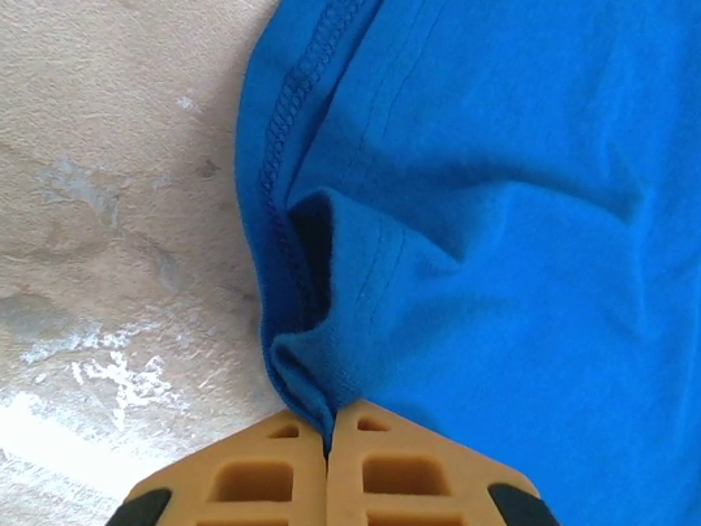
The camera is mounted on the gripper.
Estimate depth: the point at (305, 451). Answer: 2.9 inches
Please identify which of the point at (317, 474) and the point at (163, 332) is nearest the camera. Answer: The point at (317, 474)
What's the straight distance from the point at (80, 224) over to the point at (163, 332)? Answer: 1.3 inches
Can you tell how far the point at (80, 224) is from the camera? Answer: 4.1 inches
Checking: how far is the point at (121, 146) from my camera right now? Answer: 4.1 inches
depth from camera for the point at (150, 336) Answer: 4.7 inches
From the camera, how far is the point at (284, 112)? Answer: 4.8 inches
